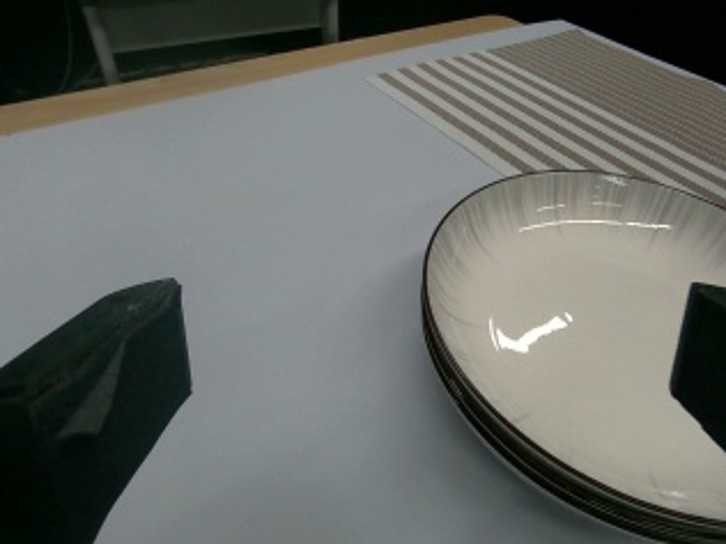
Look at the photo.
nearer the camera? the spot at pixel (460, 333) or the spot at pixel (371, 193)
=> The spot at pixel (460, 333).
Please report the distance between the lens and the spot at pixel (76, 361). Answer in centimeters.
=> Roughly 6.3 centimeters.
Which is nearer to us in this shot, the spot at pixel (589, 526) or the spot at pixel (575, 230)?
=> The spot at pixel (589, 526).
